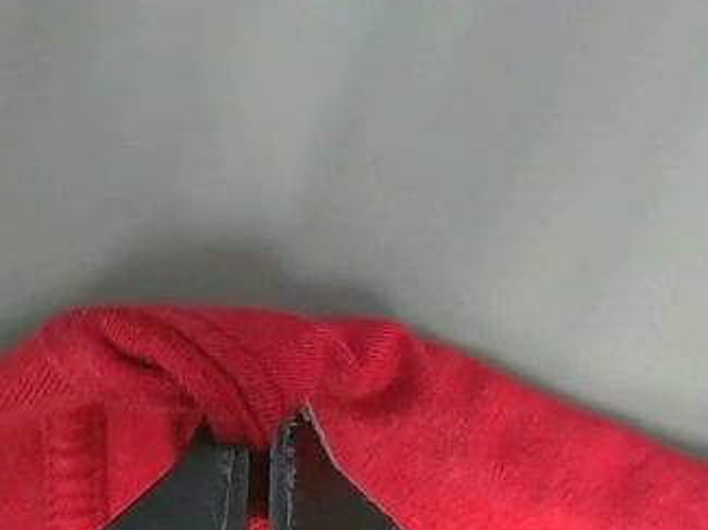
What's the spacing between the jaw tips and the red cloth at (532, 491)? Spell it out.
Two inches
